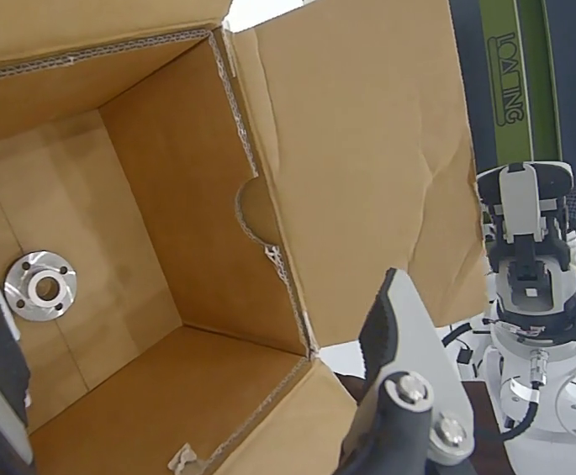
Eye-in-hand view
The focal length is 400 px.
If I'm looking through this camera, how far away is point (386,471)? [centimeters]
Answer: 7.0 cm
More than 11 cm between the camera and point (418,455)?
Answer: no
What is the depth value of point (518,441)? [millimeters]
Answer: 445 mm
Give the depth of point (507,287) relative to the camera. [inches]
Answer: 14.0 in
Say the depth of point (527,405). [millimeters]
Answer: 414 mm
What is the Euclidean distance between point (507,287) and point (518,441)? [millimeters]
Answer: 197 mm
